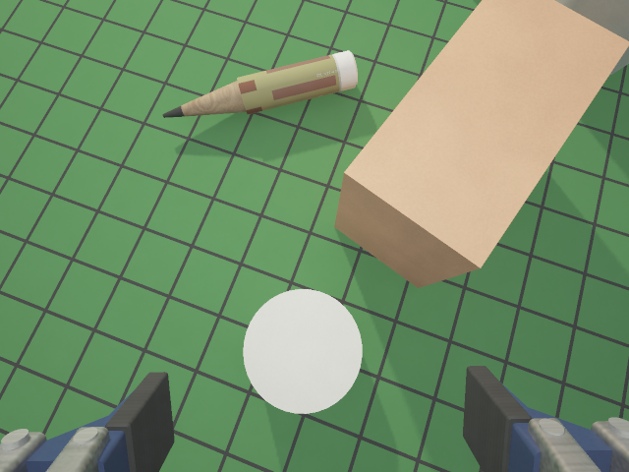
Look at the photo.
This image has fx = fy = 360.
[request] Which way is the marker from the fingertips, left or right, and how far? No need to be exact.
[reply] The lateral offset of the marker from the gripper fingertips is 2 cm left.
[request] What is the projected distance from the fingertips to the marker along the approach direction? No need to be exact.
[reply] The marker lies ahead of the gripper tips, along the gripper axis, by 9 cm.
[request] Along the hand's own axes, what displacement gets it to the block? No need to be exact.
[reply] To touch the block, the robot must shift its gripper 5 cm right, 8 cm up and 2 cm forward.
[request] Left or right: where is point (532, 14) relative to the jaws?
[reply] In this image, point (532, 14) sits on the gripper's right.
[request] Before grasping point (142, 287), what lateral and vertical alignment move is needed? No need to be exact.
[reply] For the TCP to aim directly at point (142, 287), the required in-plane correction is 8 cm left and 1 cm up.
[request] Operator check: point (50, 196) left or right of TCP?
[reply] The side of the gripper that point (50, 196) is on is the left.
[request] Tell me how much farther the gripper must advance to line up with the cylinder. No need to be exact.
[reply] Along where the gripper points, the separation between its tips and the cylinder is 4 cm.
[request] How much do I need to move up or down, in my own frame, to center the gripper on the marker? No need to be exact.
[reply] Aligning the fingers with the marker, as seen in the wrist camera, takes a vertical move of 11 cm up.
